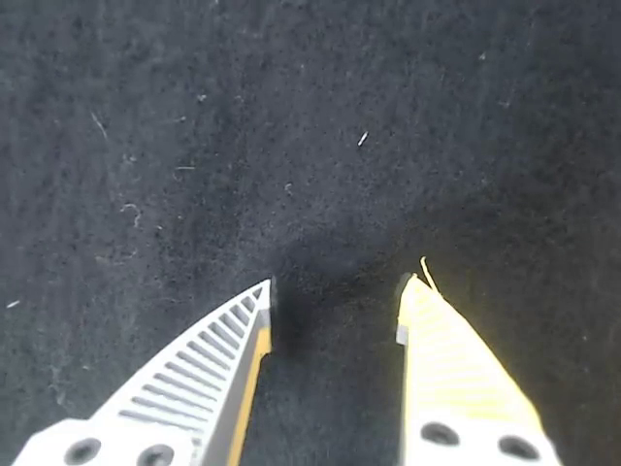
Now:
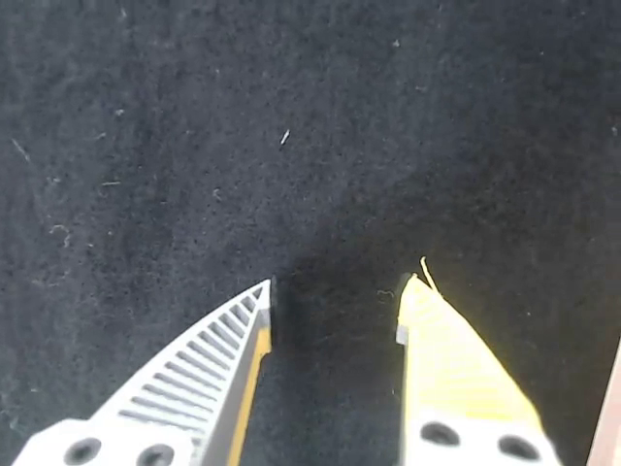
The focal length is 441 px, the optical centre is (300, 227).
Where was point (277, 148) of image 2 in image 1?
[353, 148]
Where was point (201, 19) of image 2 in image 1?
[292, 13]
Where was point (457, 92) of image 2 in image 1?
[539, 111]
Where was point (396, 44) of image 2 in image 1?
[482, 57]
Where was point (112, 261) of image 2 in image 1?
[178, 245]
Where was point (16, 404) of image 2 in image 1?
[67, 379]
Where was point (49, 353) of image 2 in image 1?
[106, 331]
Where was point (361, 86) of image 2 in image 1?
[444, 95]
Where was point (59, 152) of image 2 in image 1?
[137, 132]
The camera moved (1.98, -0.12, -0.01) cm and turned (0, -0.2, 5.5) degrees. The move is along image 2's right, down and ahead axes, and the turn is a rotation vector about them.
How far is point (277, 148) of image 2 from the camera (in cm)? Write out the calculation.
Same point in image 1: (353, 148)
Lens distortion: small
With the camera's turn undone = (353, 148) rotated by (0, 0.2, -5.5) degrees = (347, 143)
Parallax in x = 347 - 277 = 70 px
Pixels from centre = 347 - 300 = 47 px
Depth = (focal length * move right - pixels from centre * move ahead) / parallax = (441 * 1.98 - 47 * (-0.01)) / 70 = (873.18 - (-0.47)) / 70 = 873.65 / 70 = 12.5 cm
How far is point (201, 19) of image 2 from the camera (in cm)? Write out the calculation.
Same point in image 1: (292, 13)
Lens distortion: small
With the camera's turn undone = (292, 13) rotated by (0, 0.2, -5.5) degrees = (273, 15)
Parallax in x = 273 - 201 = 72 px
Pixels from centre = 273 - 300 = -27 px
Depth = (focal length * move right - pixels from centre * move ahead) / parallax = (441 * 1.98 - (-27) * (-0.01)) / 72 = (873.18 - 0.27) / 72 = 872.91 / 72 = 12.1 cm
